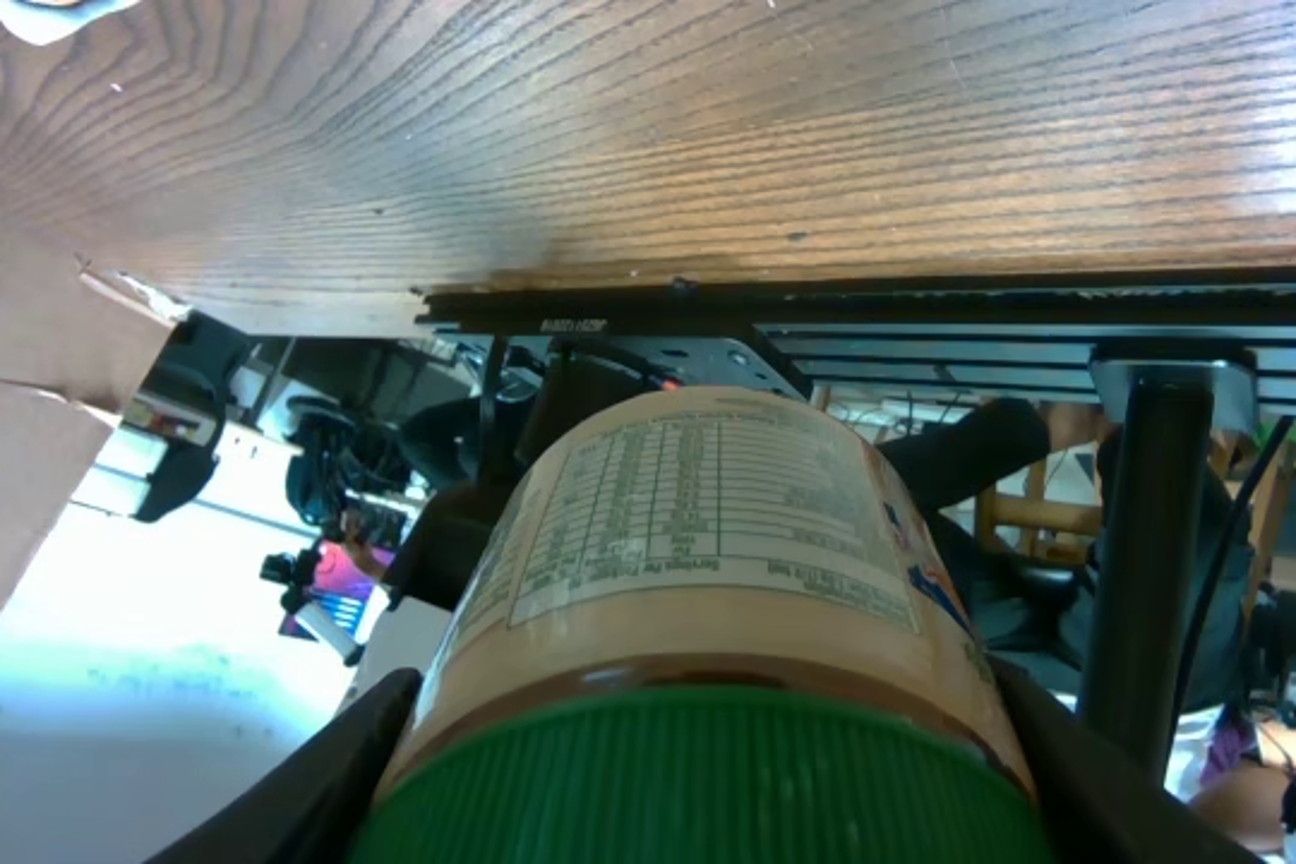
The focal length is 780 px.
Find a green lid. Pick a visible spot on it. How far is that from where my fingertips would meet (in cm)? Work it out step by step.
Where the fingertips would meet: pixel (730, 713), depth ≈ 9.5 cm
Green lid: pixel (651, 776), depth ≈ 5.5 cm
Forward = object depth − fingertip depth = 5.5 − 9.5 = -4.0 cm
Right of the fingertips ≈ -0.6 cm
Down from the fingertips ≈ -1.0 cm
Distance = √(forward² + right² + down²) = √((-4.0)² + (-0.6)² + (-1.0)²) = 4.2 cm
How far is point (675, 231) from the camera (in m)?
0.307
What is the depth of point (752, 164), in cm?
25.1
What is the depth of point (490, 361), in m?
0.403
